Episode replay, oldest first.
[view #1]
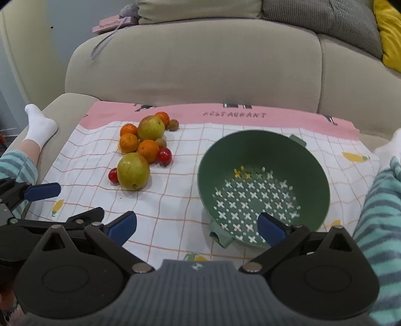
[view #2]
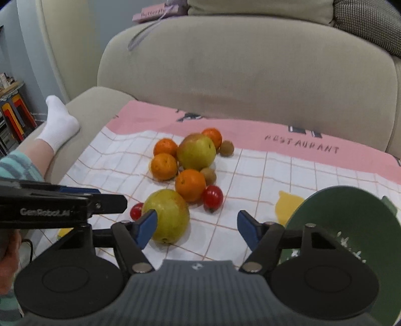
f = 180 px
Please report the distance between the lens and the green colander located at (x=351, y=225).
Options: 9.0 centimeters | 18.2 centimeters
18.2 centimeters
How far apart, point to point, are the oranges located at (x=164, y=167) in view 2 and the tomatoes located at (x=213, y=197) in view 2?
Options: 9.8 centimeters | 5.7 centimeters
9.8 centimeters
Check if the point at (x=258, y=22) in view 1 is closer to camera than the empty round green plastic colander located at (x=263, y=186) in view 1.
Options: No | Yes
No
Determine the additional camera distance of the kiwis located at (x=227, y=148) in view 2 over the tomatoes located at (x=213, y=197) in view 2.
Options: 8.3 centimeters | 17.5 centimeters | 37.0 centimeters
8.3 centimeters
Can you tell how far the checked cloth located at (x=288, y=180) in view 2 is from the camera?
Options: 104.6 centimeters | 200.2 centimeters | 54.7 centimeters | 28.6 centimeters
28.6 centimeters
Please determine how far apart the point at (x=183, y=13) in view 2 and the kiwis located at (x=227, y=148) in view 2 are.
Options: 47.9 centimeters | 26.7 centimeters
47.9 centimeters
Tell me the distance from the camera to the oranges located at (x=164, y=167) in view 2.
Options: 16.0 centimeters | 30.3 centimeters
30.3 centimeters
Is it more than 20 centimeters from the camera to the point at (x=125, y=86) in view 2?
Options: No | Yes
Yes
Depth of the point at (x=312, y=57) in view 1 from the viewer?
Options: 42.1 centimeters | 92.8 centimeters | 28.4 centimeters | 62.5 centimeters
42.1 centimeters
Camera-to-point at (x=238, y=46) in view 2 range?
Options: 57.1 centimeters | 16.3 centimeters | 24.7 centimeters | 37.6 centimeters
37.6 centimeters
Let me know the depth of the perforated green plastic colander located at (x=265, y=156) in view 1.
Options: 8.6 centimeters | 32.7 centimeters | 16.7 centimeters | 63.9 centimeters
32.7 centimeters
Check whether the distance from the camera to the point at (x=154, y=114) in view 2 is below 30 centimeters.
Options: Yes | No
No
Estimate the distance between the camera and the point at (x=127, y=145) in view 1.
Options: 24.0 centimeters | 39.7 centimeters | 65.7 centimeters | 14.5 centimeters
39.7 centimeters
